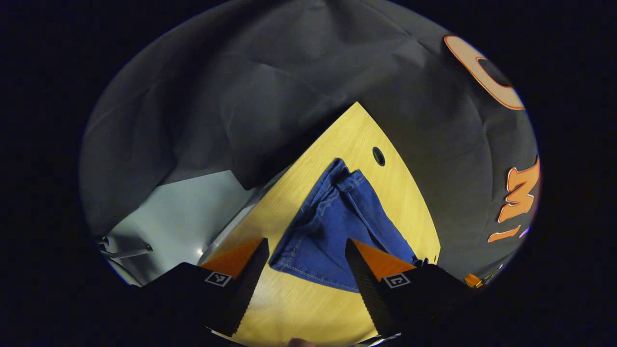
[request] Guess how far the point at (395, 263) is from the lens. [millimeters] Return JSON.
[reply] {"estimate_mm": 82}
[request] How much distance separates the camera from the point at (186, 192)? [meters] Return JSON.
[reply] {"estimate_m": 0.888}
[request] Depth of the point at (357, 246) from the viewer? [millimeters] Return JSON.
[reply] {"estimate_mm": 124}
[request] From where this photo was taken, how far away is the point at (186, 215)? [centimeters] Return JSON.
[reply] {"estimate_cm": 83.9}
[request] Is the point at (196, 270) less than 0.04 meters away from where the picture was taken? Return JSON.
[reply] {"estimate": false}
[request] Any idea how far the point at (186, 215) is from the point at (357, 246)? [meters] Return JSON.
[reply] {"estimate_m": 1.210}
